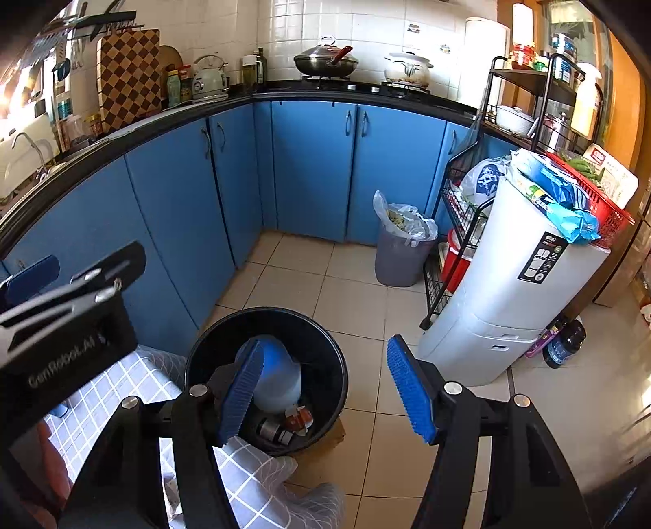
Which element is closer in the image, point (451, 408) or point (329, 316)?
point (451, 408)

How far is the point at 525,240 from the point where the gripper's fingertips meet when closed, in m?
0.49

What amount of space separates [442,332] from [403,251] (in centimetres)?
38.2

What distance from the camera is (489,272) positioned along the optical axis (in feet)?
1.68

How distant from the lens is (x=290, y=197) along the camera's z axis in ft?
3.95

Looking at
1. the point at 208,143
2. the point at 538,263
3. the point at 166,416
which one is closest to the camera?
the point at 166,416

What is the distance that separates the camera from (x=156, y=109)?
71.1cm

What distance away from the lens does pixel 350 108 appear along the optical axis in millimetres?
841

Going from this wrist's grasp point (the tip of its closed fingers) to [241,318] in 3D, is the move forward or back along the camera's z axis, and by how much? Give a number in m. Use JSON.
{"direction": "forward", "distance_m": 0.236}

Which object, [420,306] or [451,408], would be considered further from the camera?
[420,306]

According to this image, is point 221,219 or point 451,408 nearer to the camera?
point 451,408

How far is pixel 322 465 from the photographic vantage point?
60.8 centimetres

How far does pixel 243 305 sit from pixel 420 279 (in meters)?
0.86

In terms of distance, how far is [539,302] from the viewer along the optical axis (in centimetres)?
45.7

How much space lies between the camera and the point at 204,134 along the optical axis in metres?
0.66

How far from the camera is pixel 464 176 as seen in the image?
872mm

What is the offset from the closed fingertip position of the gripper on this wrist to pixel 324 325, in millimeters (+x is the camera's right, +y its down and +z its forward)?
(-7, 161, 863)

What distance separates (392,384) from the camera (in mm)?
815

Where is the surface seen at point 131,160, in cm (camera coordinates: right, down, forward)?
(-46.3, -27.7, 41.4)

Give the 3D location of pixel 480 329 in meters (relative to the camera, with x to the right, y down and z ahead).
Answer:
(0.426, 0.147, 0.583)

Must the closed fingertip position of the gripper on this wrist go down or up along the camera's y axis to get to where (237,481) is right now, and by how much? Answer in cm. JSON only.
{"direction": "down", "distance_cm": 13.9}

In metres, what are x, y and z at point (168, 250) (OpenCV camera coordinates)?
(-0.473, -0.077, 0.643)

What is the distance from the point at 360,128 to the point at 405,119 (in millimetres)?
193

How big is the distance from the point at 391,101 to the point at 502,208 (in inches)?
26.13

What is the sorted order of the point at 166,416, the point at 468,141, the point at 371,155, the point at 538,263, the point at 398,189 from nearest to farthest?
the point at 166,416 < the point at 538,263 < the point at 468,141 < the point at 371,155 < the point at 398,189

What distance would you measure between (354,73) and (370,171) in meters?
0.74

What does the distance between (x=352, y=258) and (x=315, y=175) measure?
1.518 feet
